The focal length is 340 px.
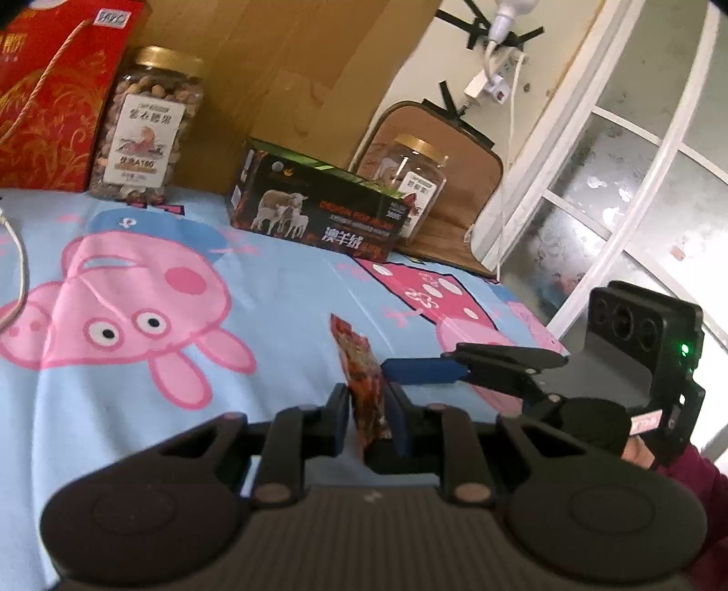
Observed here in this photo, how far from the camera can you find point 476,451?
0.239ft

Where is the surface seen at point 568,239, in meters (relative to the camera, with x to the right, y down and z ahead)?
(0.449, -0.166, 0.665)

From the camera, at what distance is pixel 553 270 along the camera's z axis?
0.696 meters

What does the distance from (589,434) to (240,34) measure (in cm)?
51.7

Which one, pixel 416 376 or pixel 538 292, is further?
pixel 538 292

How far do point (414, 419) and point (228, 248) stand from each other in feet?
0.766

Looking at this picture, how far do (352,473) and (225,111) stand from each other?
446 millimetres

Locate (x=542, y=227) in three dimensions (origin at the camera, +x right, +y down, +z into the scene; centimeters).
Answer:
(40.8, -20.4, 71.9)

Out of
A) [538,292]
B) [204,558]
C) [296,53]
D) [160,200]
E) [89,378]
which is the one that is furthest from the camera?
[538,292]

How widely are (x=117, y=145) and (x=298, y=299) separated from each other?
0.227 meters

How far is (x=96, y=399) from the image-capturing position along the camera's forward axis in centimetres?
10.7

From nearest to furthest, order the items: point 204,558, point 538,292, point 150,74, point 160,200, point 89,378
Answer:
1. point 204,558
2. point 89,378
3. point 150,74
4. point 160,200
5. point 538,292

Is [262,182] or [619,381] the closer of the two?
[619,381]

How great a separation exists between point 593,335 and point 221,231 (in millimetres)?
322

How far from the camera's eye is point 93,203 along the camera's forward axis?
21.7 cm

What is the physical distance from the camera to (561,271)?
681 mm

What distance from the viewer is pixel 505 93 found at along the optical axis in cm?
48.4

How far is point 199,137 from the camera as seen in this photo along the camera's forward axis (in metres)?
0.361

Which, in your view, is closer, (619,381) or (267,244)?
(619,381)

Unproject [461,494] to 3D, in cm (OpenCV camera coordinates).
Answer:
(1.8, 3.5, 5.8)

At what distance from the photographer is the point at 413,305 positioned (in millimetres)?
356

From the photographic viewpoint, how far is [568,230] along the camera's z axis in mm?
667

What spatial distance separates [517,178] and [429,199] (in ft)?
1.200
